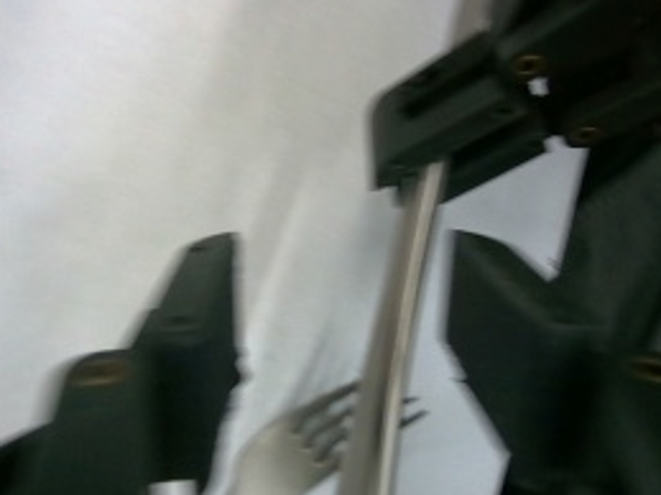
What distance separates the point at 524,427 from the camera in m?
0.077

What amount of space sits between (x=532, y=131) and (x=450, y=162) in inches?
0.78

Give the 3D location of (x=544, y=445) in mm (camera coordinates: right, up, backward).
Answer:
(28, -26, -75)

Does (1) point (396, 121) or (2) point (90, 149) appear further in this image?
(2) point (90, 149)

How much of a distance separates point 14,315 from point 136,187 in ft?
0.176

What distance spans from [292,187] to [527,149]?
0.262 feet

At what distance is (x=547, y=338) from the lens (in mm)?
72

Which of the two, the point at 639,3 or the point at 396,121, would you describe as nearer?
the point at 639,3

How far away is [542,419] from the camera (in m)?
0.075

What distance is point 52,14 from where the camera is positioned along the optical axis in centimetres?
17.5

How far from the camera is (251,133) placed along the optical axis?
0.185m

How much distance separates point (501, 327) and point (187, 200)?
0.122 m

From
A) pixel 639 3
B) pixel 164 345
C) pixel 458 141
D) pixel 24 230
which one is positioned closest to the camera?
pixel 164 345

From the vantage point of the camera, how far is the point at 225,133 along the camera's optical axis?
183 millimetres

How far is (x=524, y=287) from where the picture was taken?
0.273 feet

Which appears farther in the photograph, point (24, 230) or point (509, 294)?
point (24, 230)

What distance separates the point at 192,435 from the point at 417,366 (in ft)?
0.406

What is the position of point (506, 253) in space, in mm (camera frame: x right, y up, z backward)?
(29, -1, -95)

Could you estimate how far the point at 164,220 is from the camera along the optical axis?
0.577 ft

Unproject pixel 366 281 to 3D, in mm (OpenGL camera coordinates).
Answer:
(12, -12, -188)

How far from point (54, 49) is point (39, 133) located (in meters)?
0.029

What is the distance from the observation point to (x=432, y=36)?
8.05 inches

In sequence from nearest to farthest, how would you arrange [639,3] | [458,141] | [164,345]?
1. [164,345]
2. [639,3]
3. [458,141]
